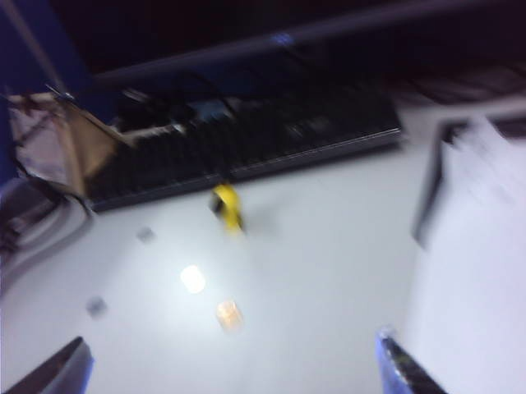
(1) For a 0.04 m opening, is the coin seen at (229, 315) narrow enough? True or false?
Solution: true
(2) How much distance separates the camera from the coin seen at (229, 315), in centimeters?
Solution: 32.8
